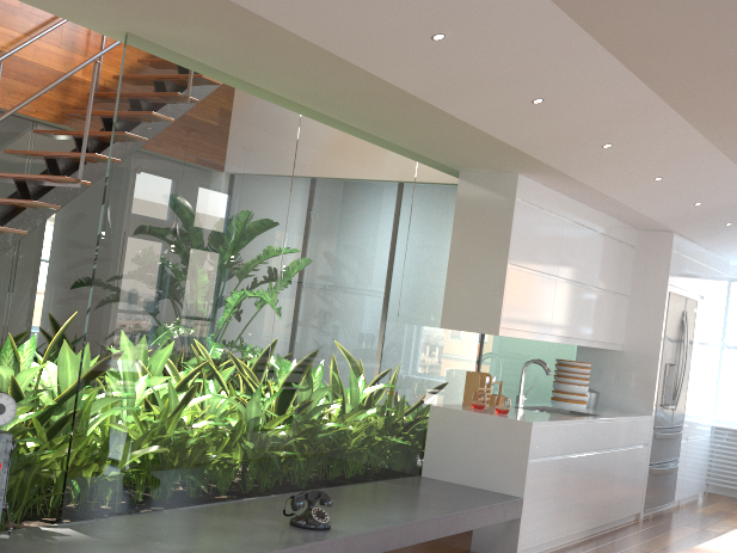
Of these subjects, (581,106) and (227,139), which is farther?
(581,106)

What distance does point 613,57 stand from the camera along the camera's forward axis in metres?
4.52

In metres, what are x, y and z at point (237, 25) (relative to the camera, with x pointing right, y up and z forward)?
(-0.47, 0.89, 3.77)

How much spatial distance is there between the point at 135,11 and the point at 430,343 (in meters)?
3.26

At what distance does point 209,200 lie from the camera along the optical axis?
4.57 metres

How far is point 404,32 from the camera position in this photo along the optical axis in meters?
3.93

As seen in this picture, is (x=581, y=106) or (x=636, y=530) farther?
(x=636, y=530)

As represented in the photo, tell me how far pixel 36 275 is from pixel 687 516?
5503 millimetres

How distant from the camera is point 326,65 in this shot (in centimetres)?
420

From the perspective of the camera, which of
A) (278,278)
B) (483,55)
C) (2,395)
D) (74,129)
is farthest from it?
(74,129)

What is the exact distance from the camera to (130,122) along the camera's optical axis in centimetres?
412

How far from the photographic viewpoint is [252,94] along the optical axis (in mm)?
4755

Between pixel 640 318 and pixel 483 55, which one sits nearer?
pixel 483 55

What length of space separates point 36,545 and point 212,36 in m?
1.94

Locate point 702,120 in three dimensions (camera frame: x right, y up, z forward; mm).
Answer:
(1727, 808, 5483)

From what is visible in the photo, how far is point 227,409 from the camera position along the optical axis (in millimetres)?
4803

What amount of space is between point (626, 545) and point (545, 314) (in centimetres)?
166

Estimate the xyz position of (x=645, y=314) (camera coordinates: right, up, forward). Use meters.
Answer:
(2.20, -0.30, 8.41)

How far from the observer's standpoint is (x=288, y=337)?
5.16 meters

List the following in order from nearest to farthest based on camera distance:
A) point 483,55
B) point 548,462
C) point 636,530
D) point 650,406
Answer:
point 483,55, point 548,462, point 636,530, point 650,406

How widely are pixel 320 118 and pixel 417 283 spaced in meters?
1.41

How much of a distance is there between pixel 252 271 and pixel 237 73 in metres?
0.91

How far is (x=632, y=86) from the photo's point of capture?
490 centimetres
